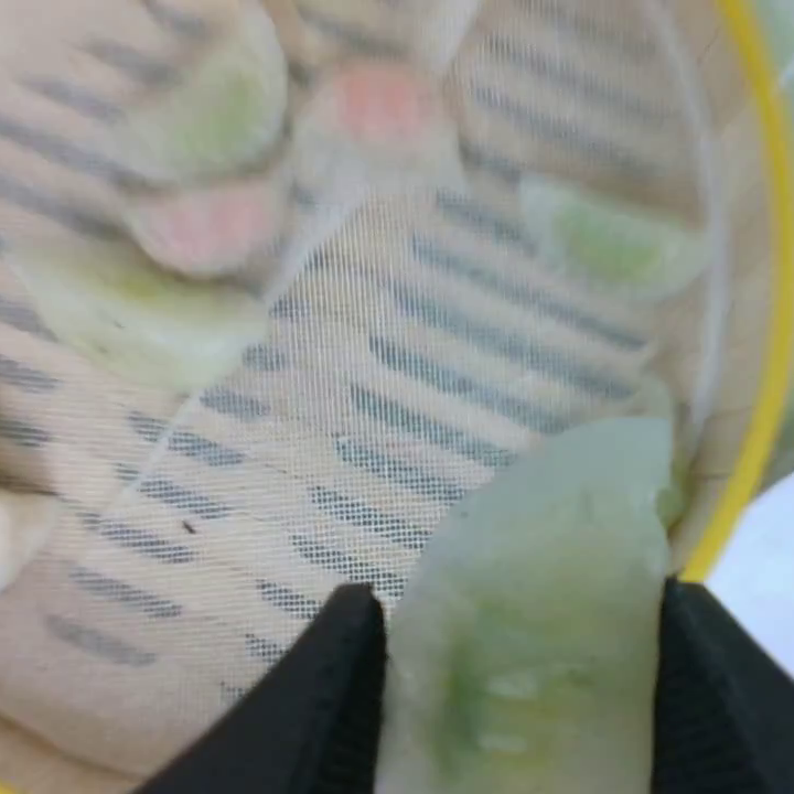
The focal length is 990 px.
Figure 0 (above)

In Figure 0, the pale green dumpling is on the left.
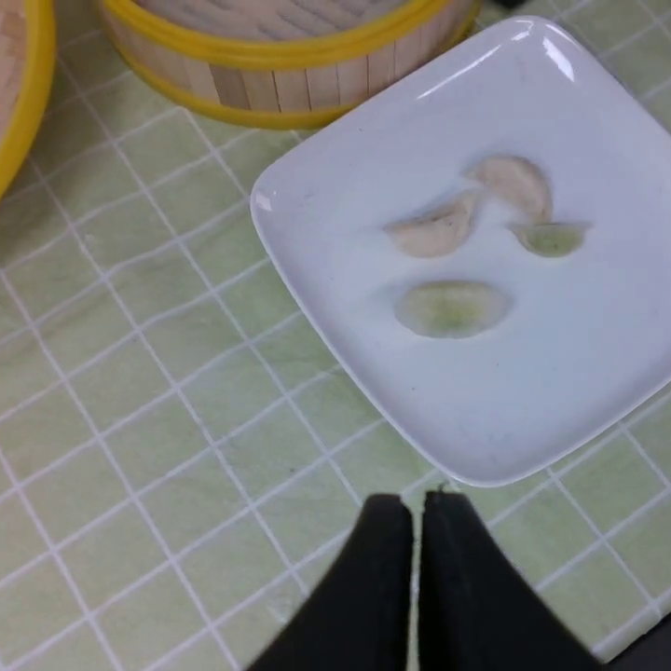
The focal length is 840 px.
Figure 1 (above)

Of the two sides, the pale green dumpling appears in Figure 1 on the right.
